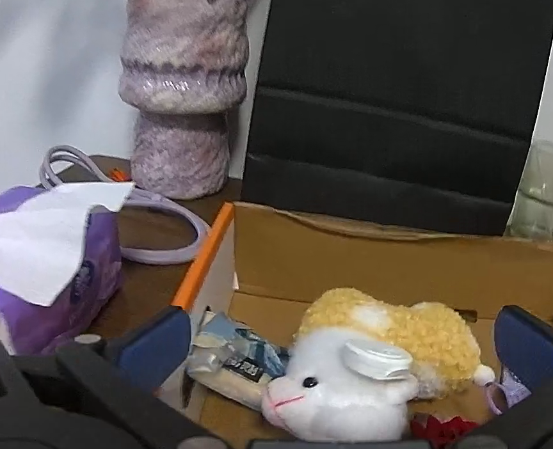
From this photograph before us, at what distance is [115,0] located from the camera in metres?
0.529

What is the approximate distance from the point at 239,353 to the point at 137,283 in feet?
0.455

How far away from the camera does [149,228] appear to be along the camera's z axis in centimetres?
42.8

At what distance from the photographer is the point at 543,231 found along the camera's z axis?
0.459 meters

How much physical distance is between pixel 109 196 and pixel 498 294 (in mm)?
283

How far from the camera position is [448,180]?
41.1 centimetres

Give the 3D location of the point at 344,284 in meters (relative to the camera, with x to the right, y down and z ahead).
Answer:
(0.048, 0.043, 0.338)

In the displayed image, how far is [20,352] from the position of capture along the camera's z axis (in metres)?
0.215

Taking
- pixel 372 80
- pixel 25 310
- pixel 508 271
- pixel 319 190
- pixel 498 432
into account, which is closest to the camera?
pixel 498 432

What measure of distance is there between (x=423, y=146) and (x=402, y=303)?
0.149m

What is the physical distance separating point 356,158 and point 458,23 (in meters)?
0.153

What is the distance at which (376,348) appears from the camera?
8.05 inches

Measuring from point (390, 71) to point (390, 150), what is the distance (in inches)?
2.78

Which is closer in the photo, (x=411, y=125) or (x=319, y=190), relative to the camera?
(x=411, y=125)

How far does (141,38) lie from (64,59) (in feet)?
0.772

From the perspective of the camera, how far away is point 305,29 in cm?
39.1

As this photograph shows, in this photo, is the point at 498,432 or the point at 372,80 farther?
the point at 372,80

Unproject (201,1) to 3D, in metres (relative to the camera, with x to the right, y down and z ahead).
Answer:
(-0.072, -0.197, 0.393)

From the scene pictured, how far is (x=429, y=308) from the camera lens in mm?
257

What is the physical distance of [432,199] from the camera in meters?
0.421

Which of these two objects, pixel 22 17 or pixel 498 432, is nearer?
pixel 498 432

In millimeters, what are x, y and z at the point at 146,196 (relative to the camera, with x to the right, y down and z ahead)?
(-132, -27, 471)

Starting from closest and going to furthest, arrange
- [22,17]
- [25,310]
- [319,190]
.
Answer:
[25,310], [319,190], [22,17]
